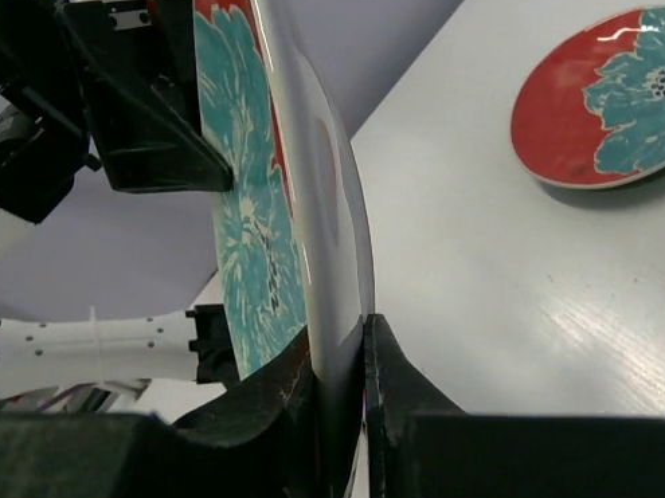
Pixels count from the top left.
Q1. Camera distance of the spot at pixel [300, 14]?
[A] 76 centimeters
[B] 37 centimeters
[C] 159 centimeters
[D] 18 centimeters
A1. [A]

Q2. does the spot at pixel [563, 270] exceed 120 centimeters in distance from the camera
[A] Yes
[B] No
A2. [B]

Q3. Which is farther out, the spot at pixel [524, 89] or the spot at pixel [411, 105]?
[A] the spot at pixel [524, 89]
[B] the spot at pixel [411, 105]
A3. [B]

